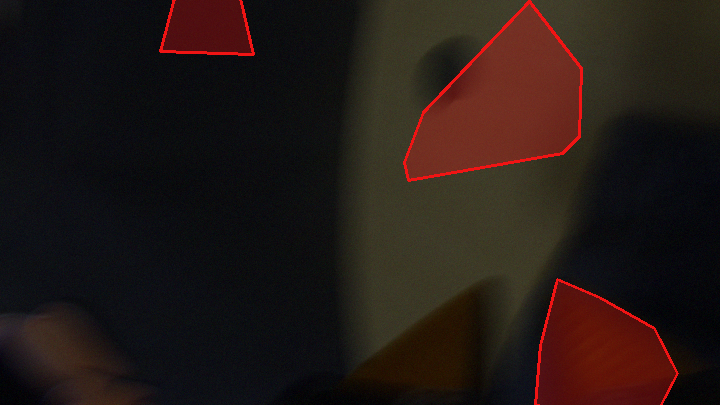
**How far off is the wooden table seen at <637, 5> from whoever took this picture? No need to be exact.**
The wooden table seen at <637, 5> is at a depth of 6 inches.

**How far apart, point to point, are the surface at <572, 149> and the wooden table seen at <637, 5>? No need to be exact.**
Taking depth into account, the surface at <572, 149> and the wooden table seen at <637, 5> are 4 inches apart.

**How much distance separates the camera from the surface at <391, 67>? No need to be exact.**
The z-distance from the camera to the surface at <391, 67> is 14 inches.

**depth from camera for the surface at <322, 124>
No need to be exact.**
Measured from the camera, the surface at <322, 124> is 16 inches away.

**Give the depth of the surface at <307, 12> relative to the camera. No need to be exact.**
From the lens, the surface at <307, 12> is about 14 inches away.

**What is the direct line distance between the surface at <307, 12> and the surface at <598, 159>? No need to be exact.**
The actual distance between the surface at <307, 12> and the surface at <598, 159> is close to 12 inches.

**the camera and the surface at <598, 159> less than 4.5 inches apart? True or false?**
false

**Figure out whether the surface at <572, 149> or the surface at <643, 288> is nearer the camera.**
Of the surface at <572, 149> and the surface at <643, 288>, the one nearer the lens is the surface at <643, 288>.

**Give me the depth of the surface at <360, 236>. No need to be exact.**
The camera is separated from the surface at <360, 236> by 18 inches.

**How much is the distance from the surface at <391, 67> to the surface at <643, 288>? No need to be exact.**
The segment joining the surface at <391, 67> and the surface at <643, 288> has a length of 12 inches.

